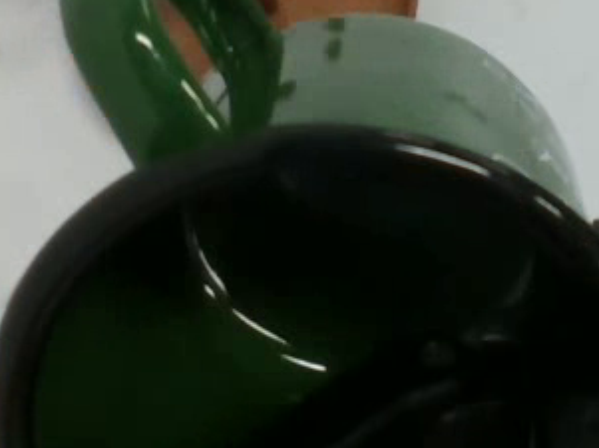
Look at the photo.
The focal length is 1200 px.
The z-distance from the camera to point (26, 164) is 521 millimeters.
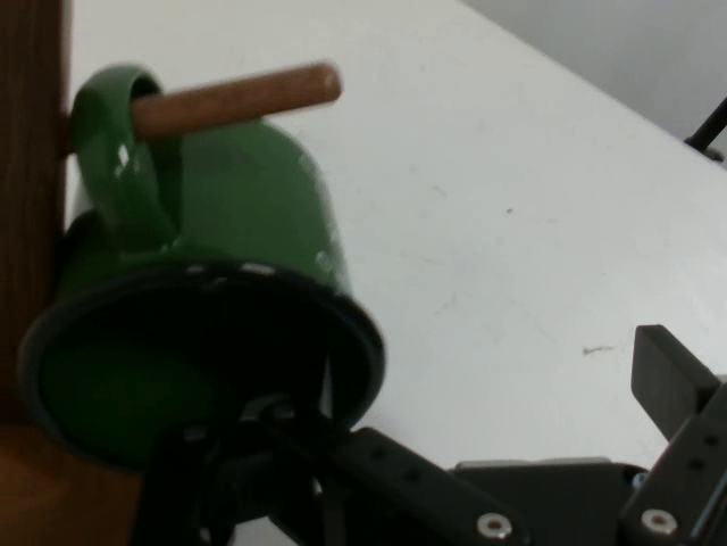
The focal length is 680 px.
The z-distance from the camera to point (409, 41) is 504 millimeters.
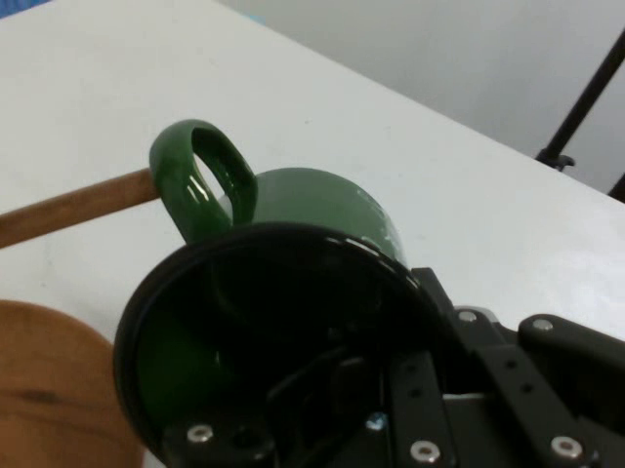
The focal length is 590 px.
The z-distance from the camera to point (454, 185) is 509 millimeters.
